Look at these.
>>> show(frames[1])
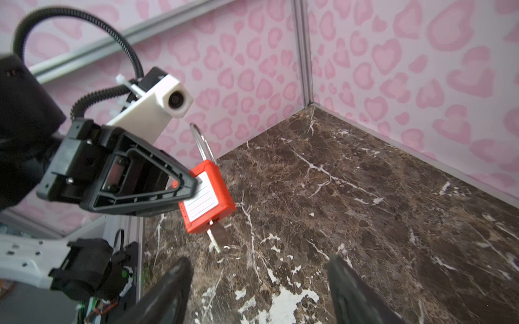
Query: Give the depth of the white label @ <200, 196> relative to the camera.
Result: Approximately 14.9 centimeters.
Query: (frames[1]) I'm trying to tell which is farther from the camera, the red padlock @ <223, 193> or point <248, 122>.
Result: Point <248, 122> lies farther out.
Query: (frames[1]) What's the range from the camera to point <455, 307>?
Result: Roughly 26.2 centimeters from the viewpoint.
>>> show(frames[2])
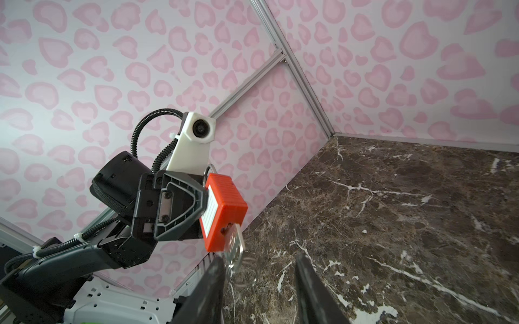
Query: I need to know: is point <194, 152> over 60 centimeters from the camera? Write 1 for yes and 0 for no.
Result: 0
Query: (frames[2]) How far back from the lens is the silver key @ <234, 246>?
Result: Approximately 11.5 centimeters.
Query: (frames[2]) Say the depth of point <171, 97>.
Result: The depth is 62.7 centimeters.
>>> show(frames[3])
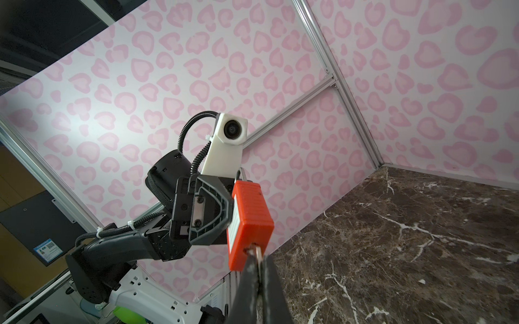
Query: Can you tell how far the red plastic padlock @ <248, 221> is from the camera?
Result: Somewhere near 10.5 centimeters.
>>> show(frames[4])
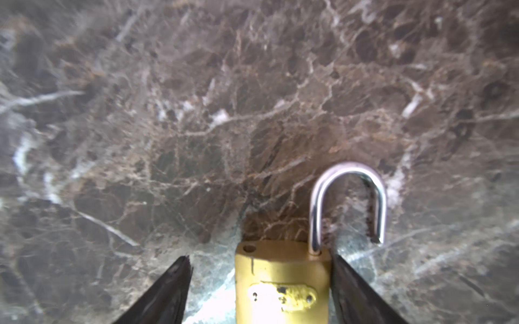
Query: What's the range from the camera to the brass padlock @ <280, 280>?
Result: That's 8.2 centimeters.
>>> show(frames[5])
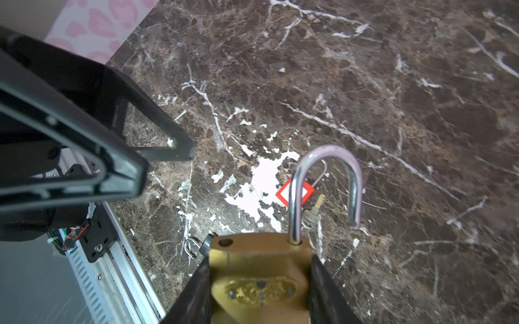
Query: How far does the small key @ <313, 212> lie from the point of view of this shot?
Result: It's roughly 27.1 centimeters from the lens.
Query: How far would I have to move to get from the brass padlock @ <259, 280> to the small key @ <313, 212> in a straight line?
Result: Roughly 21.1 centimeters.
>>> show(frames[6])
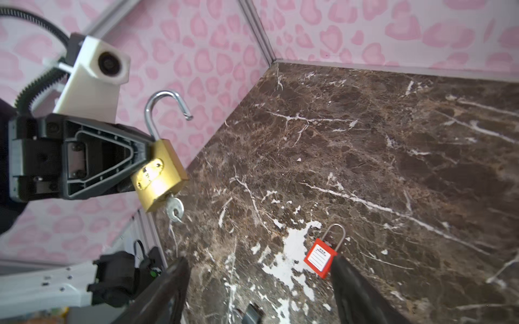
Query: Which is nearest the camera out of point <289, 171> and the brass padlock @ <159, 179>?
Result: The brass padlock @ <159, 179> is nearer the lens.
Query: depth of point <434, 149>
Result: I'd estimate 31.5 centimeters.
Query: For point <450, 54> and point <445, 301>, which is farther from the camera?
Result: It would be point <450, 54>.
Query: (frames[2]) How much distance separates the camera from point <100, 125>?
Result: Its depth is about 57.3 centimeters.
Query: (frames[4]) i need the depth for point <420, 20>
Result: The depth is 8.2 centimeters.
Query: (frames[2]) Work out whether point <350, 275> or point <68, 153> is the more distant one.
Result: Point <68, 153> sits farther back.
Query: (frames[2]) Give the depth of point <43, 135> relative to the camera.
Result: Roughly 52.8 centimeters from the viewpoint.
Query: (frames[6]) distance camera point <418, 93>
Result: 37.6 centimeters or so.
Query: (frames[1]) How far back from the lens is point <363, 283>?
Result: Roughly 7.2 centimeters.
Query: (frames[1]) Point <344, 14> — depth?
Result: That's 47.9 centimeters.
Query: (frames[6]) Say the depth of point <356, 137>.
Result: Maybe 39.6 centimeters.
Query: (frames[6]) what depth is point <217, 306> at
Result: Close to 36.9 centimeters.
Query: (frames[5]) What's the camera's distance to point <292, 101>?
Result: Maybe 31.3 centimeters.
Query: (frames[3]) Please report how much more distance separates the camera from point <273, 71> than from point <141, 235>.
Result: Depth difference is 39.1 centimeters.
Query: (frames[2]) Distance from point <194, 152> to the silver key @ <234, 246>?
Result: Estimated: 14.7 centimeters.
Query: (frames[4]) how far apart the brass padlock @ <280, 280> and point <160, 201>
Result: Looks like 7.8 centimeters.
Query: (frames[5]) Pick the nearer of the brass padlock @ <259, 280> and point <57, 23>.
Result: That's the brass padlock @ <259, 280>.
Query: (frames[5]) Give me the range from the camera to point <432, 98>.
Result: Close to 26.1 centimeters.
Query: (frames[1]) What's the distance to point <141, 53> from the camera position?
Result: Approximately 48.7 centimeters.
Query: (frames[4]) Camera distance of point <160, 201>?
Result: Looks like 10.7 centimeters.
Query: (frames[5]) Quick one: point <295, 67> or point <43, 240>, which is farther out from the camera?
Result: Point <43, 240>, by depth.
